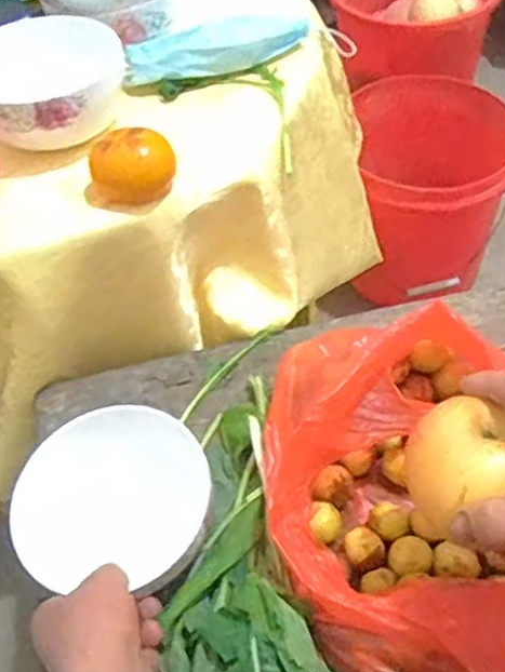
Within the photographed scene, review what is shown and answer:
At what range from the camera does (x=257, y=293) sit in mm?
639

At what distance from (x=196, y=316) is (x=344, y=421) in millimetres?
229

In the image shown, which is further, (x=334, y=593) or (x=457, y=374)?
(x=457, y=374)

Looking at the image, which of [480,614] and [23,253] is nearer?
[480,614]

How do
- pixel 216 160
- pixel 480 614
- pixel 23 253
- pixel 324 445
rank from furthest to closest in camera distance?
pixel 216 160
pixel 23 253
pixel 324 445
pixel 480 614

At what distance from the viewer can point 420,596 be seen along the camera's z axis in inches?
16.15

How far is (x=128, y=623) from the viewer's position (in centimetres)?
38.6

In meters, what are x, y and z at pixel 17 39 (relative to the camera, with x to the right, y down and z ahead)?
(-0.192, -0.244, 0.605)

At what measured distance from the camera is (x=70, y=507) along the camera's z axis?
1.547 ft

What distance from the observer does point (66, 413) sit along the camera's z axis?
585mm

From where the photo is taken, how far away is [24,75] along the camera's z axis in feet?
1.998

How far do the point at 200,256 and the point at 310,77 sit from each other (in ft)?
0.629

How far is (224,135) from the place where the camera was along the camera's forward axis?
59.8cm

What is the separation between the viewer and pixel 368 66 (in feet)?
3.666

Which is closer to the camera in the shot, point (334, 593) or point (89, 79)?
point (334, 593)

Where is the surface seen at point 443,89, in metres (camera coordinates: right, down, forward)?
(0.262, -0.338, 0.975)

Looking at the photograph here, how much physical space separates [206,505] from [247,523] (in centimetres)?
3.0

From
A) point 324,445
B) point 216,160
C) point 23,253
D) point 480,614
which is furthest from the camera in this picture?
point 216,160

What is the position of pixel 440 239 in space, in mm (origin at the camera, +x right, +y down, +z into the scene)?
(269, -138, 1016)

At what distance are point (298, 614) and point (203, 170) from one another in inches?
13.21

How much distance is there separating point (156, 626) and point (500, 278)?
84.5cm

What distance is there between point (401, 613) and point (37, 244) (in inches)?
13.76

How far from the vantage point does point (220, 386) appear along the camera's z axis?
59.1cm
